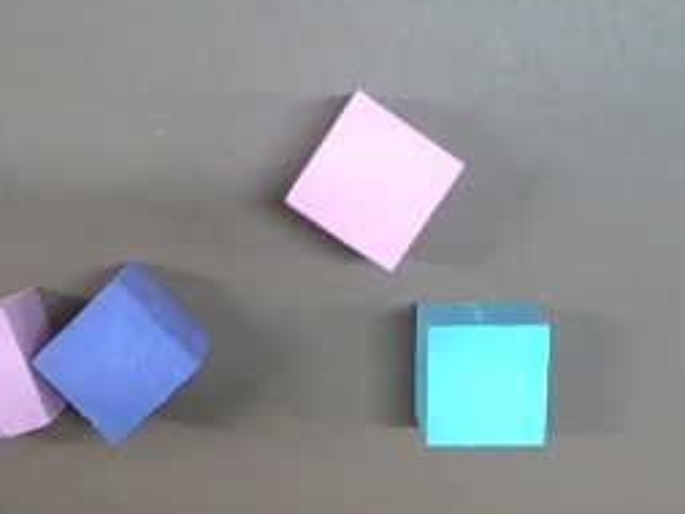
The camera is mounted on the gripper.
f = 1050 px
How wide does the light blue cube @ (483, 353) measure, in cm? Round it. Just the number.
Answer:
6
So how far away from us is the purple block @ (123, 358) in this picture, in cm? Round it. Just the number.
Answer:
50
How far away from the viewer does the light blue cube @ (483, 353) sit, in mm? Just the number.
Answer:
499
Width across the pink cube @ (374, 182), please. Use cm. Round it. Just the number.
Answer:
6
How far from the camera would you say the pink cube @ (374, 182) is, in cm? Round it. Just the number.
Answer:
47
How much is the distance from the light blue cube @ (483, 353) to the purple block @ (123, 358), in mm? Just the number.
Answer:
172
